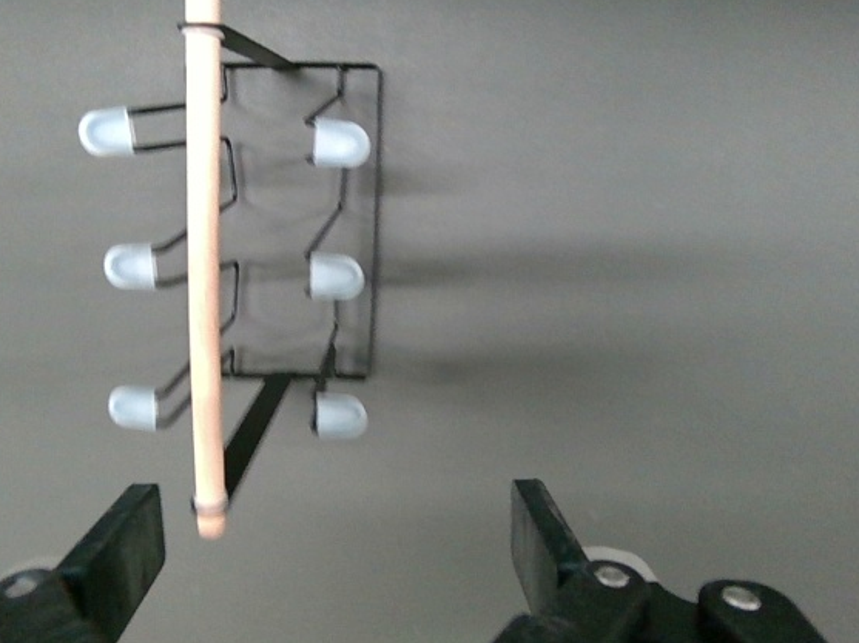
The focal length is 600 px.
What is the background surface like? A plain, smooth grey surface
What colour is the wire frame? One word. Black
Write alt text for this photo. A black wire rack with pale-capped prongs and a wooden rod lies in front of an open robot gripper.
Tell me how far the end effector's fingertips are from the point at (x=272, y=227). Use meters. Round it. About 0.30 meters.
